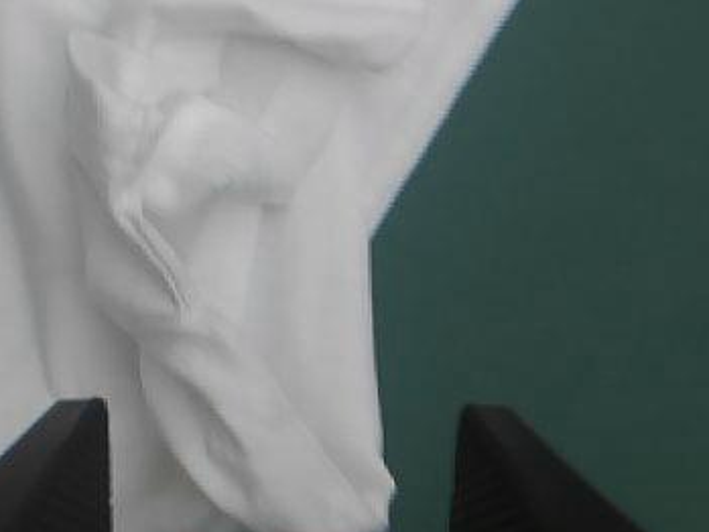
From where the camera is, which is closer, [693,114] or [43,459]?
[43,459]

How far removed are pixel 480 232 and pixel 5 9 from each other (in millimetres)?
162

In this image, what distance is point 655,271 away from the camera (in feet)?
1.09

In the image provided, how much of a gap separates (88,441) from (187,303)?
17.7 centimetres

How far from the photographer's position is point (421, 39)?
317 mm

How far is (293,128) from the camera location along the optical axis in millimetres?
311

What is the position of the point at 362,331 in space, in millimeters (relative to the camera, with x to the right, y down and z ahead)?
(2, 21, 317)

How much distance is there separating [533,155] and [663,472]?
0.11m

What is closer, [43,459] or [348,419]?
[43,459]

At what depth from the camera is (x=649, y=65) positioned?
0.33 metres

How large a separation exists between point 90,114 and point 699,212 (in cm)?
19.5

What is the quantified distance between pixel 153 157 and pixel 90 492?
19.9cm

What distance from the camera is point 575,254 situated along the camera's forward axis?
328 millimetres

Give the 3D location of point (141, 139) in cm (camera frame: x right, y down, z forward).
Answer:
(-6.4, -3.8, 29.6)

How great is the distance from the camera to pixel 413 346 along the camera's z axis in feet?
1.05

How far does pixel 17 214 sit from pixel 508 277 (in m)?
0.15

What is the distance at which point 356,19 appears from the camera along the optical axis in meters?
0.31

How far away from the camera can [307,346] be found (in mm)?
314

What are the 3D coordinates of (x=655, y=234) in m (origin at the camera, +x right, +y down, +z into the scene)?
(0.096, -0.010, 0.332)

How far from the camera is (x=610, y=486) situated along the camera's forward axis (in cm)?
33.2

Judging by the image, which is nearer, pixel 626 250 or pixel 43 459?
pixel 43 459
